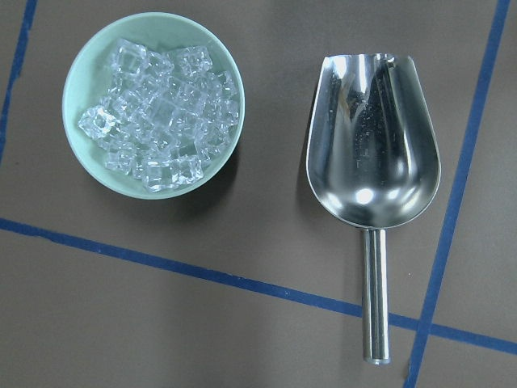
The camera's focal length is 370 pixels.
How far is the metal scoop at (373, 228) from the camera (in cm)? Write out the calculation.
Real size ≈ 23.5 cm
Edge pixels: (373, 54), (373, 363)
Apparent size = 363 − 54 = 309 px
Depth = focal length × real size / apparent size = 370 × 23.5 / 309 = 28.1 cm
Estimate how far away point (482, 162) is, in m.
0.31
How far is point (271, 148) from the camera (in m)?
0.32
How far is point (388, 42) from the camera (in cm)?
31.4
